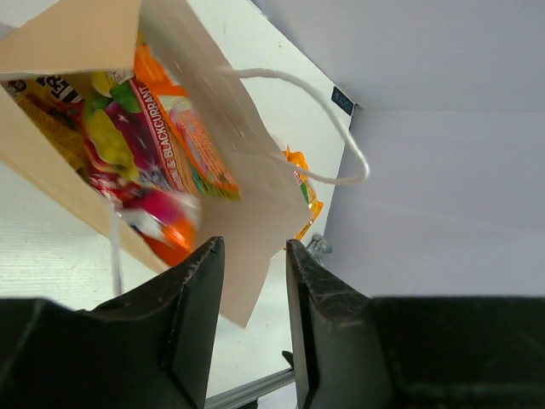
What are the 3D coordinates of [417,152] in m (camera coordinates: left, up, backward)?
(-0.362, 0.131, -0.795)

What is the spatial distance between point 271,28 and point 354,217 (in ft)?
1.626

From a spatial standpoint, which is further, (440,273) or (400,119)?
(400,119)

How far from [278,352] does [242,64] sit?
25.01 inches

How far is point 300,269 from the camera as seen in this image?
0.339ft

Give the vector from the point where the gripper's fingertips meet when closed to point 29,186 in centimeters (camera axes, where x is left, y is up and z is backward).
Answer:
(25.1, 4.0, -20.9)

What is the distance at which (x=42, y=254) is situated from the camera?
381 millimetres

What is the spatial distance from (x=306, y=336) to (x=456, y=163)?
79.3 cm

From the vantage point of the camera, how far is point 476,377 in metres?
0.030

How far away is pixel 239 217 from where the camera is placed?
0.302 m

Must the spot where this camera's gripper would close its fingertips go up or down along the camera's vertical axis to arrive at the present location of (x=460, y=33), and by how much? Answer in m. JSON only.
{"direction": "up", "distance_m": 0.282}

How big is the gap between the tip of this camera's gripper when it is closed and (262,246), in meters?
0.115

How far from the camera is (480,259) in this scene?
0.687 m

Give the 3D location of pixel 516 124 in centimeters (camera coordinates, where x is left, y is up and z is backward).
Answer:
(-51.7, 17.1, -68.2)

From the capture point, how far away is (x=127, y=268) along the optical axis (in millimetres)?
464

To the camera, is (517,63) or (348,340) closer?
(348,340)

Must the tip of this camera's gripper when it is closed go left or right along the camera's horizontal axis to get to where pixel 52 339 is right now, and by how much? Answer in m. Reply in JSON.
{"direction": "left", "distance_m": 0.020}

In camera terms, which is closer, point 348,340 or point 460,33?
point 348,340

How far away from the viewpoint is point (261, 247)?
26.4cm

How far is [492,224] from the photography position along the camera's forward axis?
0.683 m

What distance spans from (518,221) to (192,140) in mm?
682

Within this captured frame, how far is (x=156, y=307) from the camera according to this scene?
72mm

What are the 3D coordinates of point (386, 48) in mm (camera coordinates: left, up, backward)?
(-214, 283, -592)

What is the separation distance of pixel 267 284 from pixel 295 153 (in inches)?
11.22

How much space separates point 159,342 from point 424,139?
0.847 metres

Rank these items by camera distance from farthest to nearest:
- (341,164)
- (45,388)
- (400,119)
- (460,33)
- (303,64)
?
(341,164) > (400,119) > (303,64) > (460,33) > (45,388)

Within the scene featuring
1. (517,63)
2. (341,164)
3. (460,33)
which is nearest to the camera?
(460,33)
